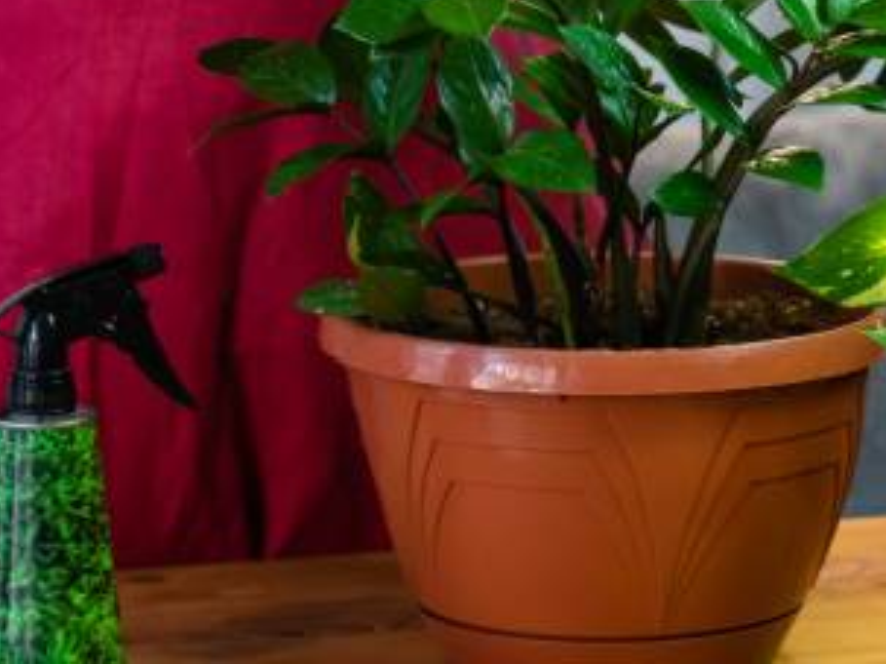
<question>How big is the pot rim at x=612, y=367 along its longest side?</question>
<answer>approx. 0.21 metres</answer>
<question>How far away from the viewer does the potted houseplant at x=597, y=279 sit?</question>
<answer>approx. 1.45 metres</answer>
